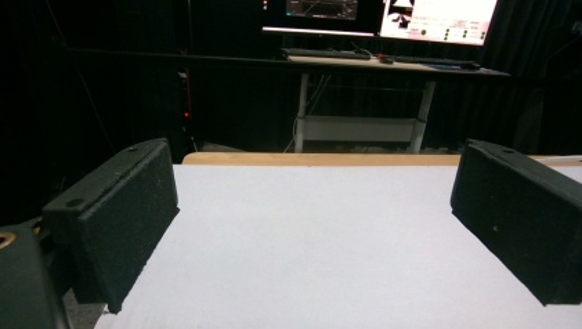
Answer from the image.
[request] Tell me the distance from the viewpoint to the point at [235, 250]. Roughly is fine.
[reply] About 29 cm
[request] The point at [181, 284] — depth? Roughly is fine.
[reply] About 24 cm
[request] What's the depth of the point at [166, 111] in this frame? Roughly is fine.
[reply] About 150 cm
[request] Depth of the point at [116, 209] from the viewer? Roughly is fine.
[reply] About 7 cm
